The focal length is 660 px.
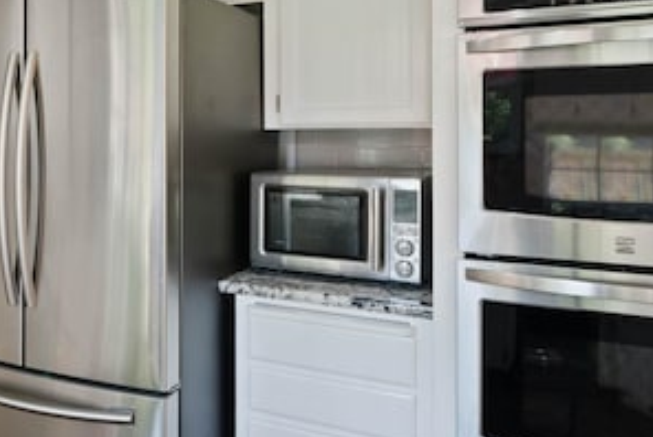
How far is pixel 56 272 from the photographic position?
1.88 metres

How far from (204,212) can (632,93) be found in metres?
1.16

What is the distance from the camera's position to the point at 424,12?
87.3 inches

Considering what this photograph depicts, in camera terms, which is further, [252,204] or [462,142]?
[252,204]

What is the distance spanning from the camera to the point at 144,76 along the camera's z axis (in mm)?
1759

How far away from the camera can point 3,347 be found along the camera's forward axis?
1.95 metres

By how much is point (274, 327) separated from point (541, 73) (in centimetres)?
105

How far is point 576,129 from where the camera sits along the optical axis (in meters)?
1.76

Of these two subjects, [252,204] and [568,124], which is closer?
[568,124]

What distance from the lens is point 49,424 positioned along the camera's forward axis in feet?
6.23

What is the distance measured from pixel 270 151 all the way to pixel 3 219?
1.04 m

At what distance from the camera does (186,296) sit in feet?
6.34

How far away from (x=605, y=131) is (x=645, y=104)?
0.10m

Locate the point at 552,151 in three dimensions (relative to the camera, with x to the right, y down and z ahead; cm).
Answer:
(55, -18, 179)

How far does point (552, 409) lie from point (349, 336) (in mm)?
534

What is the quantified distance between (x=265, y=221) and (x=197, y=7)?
2.40 ft

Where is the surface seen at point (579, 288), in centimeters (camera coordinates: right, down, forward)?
(59, 16, 178)

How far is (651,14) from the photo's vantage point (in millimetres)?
1686

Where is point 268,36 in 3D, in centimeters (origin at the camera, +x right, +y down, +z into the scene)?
(-22, -67, 237)

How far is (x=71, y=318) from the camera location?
188 centimetres
